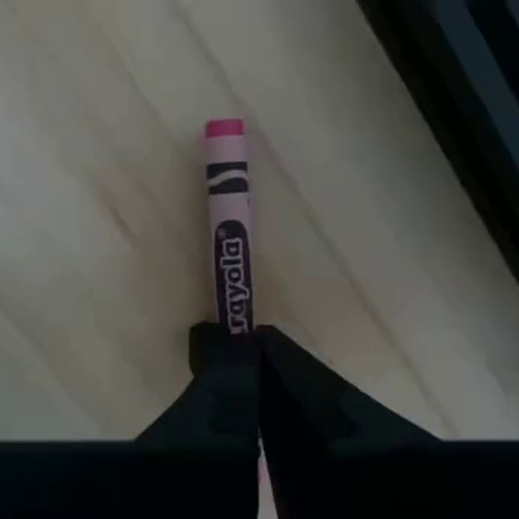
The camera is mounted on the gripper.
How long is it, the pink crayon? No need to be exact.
4 cm
